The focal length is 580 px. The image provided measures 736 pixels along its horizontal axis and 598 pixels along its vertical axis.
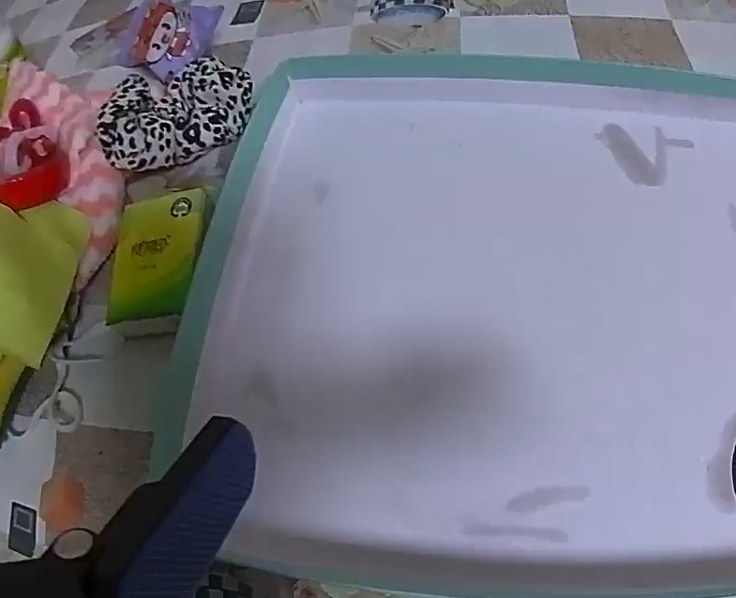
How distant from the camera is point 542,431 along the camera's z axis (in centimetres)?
20.4

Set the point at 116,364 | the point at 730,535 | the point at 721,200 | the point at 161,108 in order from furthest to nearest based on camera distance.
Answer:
the point at 161,108, the point at 116,364, the point at 721,200, the point at 730,535

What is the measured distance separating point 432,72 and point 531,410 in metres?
0.168

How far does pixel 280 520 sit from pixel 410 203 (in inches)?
5.78

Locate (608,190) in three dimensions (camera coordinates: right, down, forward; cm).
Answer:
(10.8, -4.9, 24.1)

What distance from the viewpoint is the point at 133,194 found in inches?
11.80

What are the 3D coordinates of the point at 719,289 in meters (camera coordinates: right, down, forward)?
(0.147, -0.002, 0.211)

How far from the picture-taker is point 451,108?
0.278 m

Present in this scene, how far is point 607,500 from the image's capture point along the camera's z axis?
0.188 m

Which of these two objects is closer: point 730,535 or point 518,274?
point 730,535

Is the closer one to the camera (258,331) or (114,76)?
(258,331)

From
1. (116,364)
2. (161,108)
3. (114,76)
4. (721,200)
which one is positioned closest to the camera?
(721,200)

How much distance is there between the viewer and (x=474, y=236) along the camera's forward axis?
0.802 feet

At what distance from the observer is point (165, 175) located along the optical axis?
0.302m

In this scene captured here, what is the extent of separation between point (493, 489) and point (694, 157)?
7.17 inches

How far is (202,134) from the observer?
0.913ft

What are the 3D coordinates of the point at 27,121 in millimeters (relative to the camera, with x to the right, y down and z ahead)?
(-194, -90, 269)

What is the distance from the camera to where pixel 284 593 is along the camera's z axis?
20.0 centimetres

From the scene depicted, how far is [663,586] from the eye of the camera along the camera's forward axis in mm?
170

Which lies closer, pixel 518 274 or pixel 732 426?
pixel 732 426

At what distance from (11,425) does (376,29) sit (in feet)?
0.994

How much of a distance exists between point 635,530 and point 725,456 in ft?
0.150

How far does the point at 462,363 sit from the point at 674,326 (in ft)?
0.288
